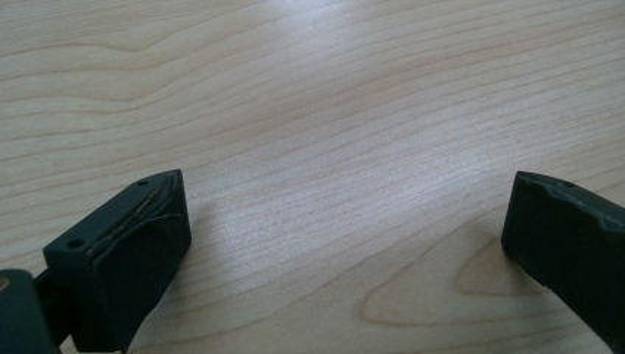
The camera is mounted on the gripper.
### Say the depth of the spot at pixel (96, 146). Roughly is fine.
about 11 cm

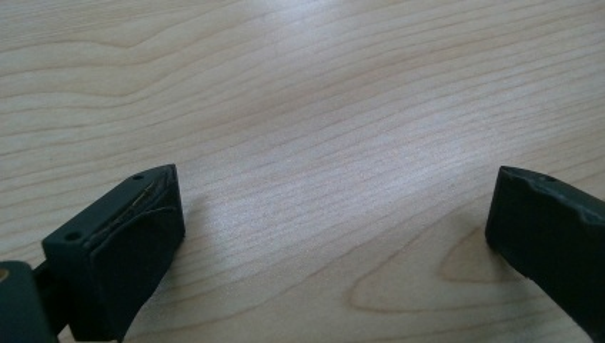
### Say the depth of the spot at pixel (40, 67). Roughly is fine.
about 12 cm

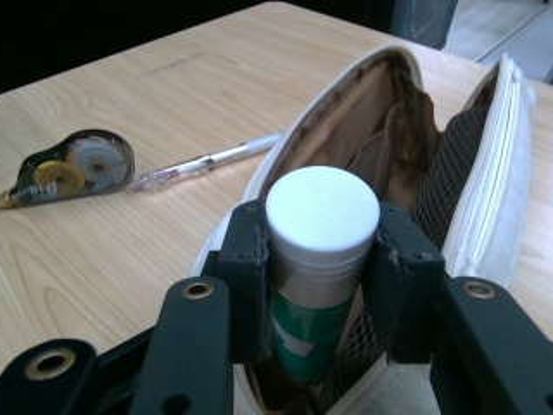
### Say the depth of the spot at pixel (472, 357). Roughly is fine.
about 6 cm

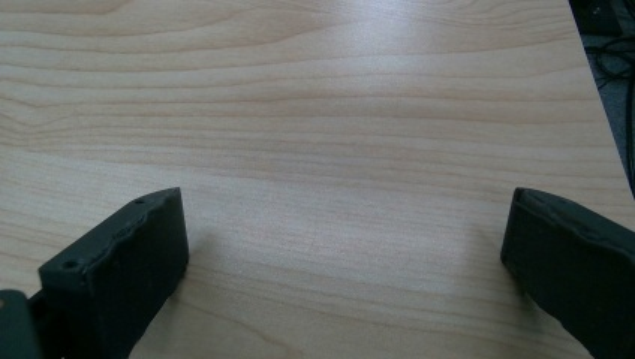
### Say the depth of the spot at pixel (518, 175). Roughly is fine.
about 11 cm

